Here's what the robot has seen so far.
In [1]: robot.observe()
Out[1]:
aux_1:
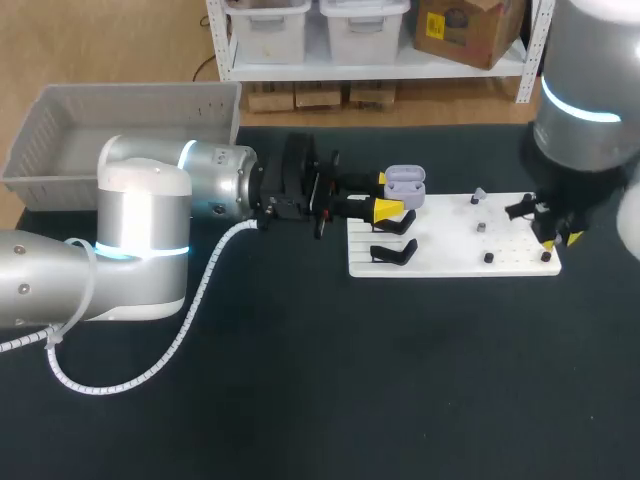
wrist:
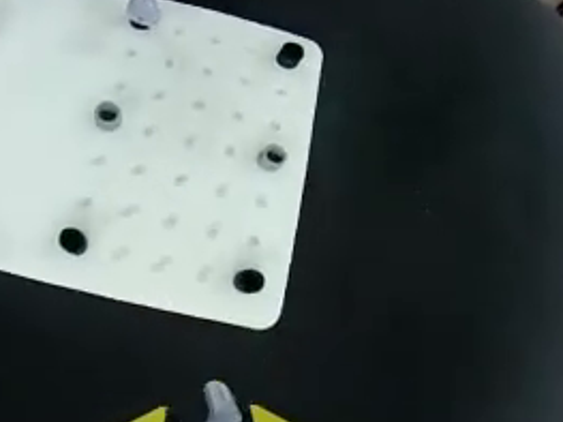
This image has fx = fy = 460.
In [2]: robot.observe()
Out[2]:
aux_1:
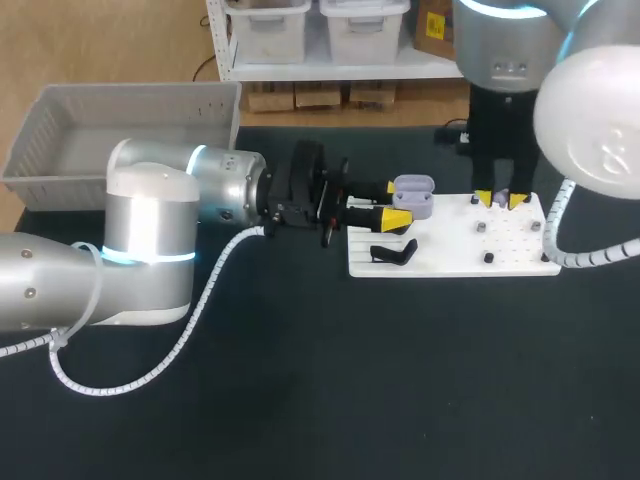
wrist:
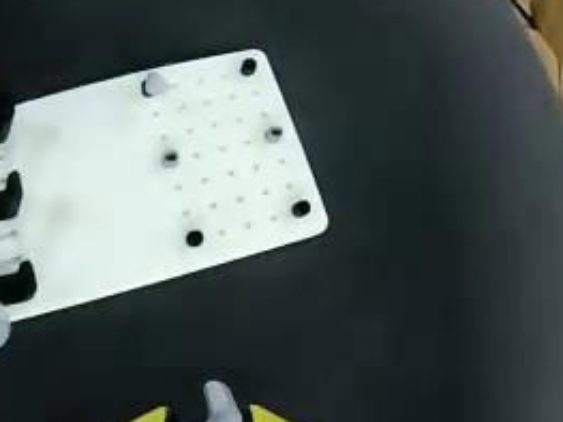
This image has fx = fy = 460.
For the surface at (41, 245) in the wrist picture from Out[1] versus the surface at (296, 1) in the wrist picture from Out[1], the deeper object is the surface at (296, 1) in the wrist picture from Out[1].
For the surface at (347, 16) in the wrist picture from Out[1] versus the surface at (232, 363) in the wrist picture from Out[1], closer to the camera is the surface at (232, 363) in the wrist picture from Out[1].
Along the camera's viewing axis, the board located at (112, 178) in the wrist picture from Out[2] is thirty centimetres out.
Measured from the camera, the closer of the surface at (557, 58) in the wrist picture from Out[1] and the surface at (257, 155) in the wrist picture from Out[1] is the surface at (257, 155) in the wrist picture from Out[1].
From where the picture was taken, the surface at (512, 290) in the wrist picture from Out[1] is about twenty-seven centimetres away.
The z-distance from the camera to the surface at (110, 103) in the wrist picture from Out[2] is thirty-one centimetres.
